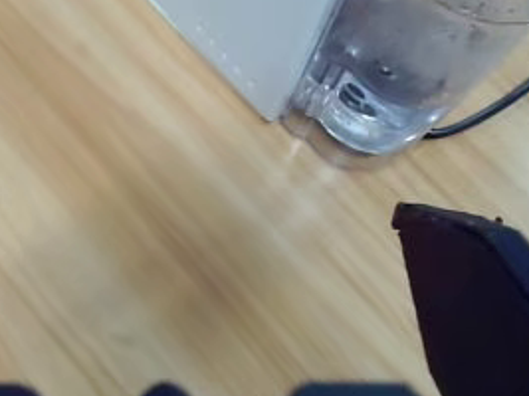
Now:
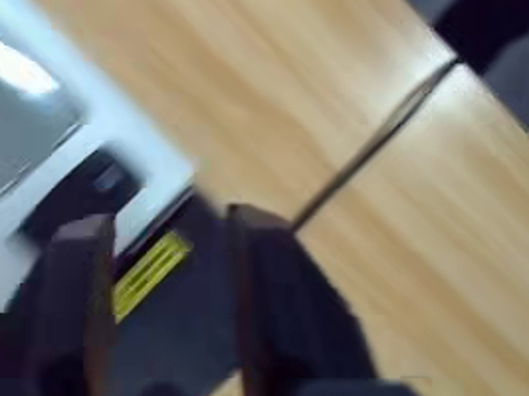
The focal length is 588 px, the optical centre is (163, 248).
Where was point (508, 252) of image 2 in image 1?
out of view
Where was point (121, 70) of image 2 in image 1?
out of view
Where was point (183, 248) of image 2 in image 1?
out of view
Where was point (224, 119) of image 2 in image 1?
out of view
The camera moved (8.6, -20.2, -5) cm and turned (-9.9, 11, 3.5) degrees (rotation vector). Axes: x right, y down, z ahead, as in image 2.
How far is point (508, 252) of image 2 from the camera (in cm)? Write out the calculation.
In image 1: out of view, so can't triangulate
Estimated depth ≈ 49.4 cm
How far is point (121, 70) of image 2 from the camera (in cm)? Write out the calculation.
In image 1: out of view, so can't triangulate
Estimated depth ≈ 43.3 cm
